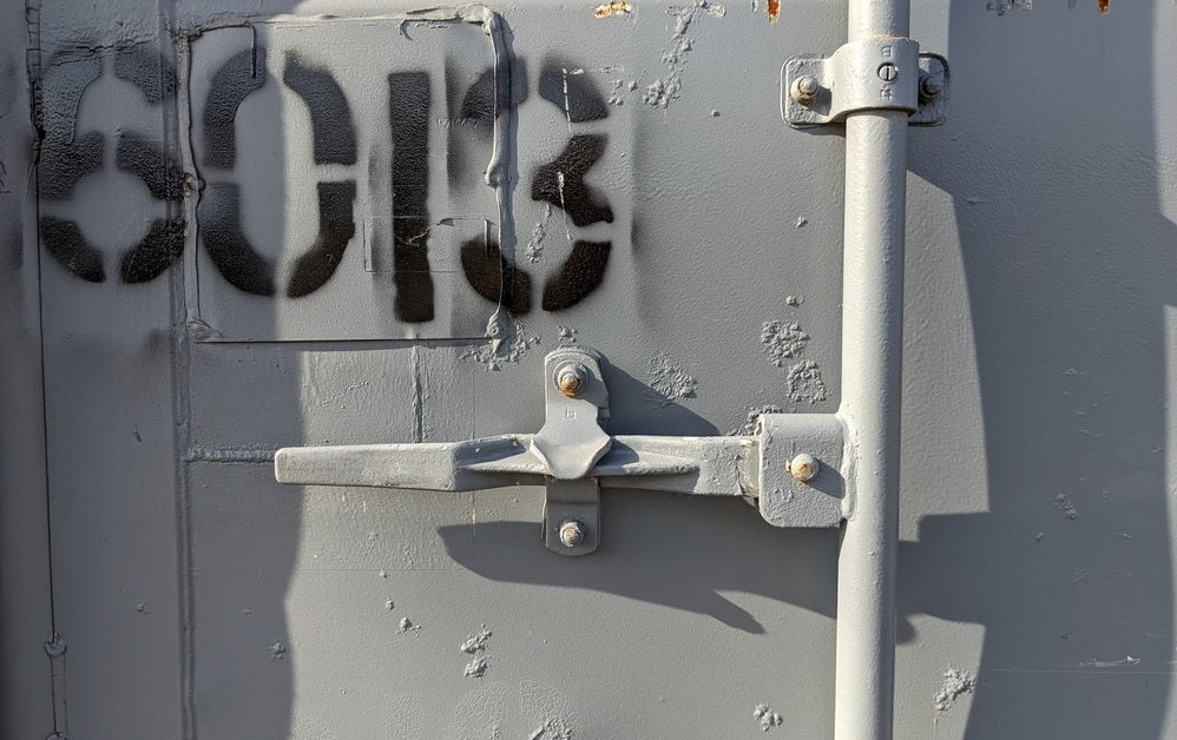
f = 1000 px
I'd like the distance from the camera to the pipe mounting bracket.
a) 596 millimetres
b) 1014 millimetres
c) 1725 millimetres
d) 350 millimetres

a

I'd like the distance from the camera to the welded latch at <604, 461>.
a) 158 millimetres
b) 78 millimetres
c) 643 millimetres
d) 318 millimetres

c

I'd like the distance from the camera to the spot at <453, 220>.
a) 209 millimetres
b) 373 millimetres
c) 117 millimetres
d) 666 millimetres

d

